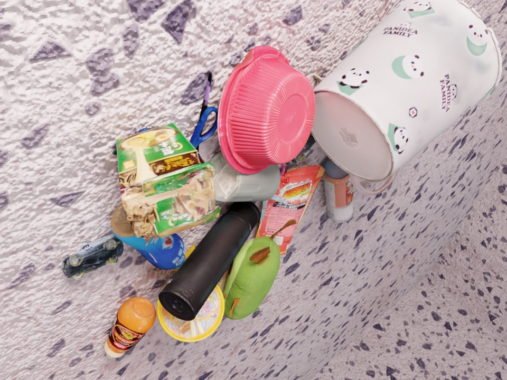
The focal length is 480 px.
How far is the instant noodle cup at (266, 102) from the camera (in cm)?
71.6
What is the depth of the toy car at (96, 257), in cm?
70.4
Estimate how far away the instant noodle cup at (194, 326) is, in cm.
89.4
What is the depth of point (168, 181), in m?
0.569
